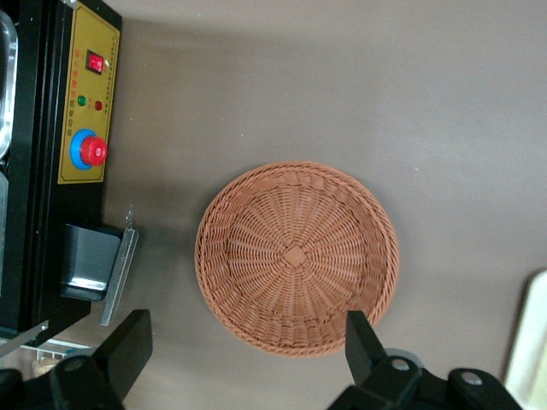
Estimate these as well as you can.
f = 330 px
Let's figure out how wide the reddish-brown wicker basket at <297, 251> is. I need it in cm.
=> ~29.1 cm
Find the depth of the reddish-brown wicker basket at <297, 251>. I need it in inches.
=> ~20.3 in
